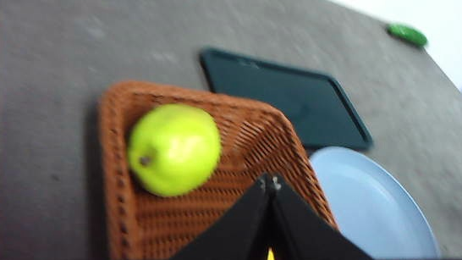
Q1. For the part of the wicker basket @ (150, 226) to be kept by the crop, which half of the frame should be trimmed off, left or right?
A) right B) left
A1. A

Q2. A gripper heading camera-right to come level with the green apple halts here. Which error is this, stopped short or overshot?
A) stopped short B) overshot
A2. B

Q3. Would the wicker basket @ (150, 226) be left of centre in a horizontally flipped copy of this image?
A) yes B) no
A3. B

